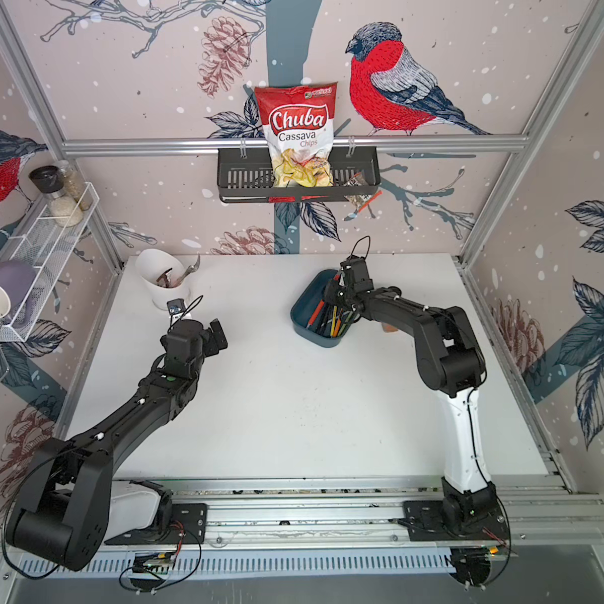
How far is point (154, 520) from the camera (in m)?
0.637
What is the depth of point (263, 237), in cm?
122.7
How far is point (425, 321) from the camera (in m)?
0.627
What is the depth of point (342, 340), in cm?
102.5
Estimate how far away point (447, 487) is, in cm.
68.1
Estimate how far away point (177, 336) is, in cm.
65.8
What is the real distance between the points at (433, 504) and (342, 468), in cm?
19.4
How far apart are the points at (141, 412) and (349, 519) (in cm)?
50.9
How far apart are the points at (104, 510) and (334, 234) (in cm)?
99.4
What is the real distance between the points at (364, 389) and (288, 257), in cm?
52.9
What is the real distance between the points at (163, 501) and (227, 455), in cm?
20.6
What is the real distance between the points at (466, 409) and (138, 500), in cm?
56.3
